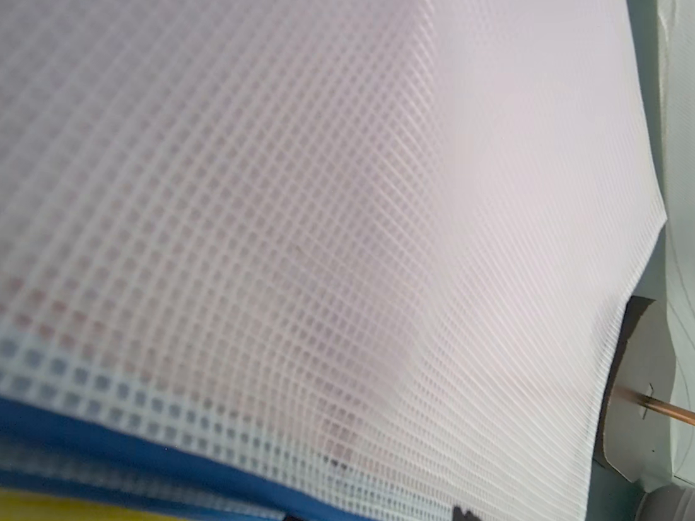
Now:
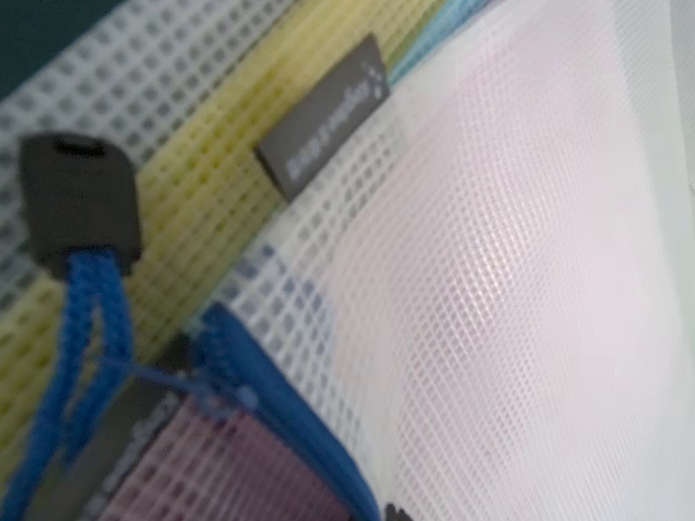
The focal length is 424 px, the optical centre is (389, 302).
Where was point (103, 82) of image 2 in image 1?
out of view
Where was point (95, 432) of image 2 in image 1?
out of view
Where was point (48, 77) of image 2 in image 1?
out of view
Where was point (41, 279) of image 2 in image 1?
out of view
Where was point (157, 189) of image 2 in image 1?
out of view
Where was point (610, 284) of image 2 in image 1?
out of view
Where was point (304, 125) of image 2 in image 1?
out of view
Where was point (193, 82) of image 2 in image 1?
out of view
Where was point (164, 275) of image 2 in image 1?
out of view
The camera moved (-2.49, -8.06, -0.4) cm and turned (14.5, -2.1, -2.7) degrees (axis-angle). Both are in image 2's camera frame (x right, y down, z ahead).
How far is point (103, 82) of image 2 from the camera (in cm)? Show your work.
In image 1: out of view, so can't triangulate
Depth by eye ≈ 6.0 cm
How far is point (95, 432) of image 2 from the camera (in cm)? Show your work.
In image 1: out of view, so can't triangulate
Depth by eye ≈ 6.2 cm
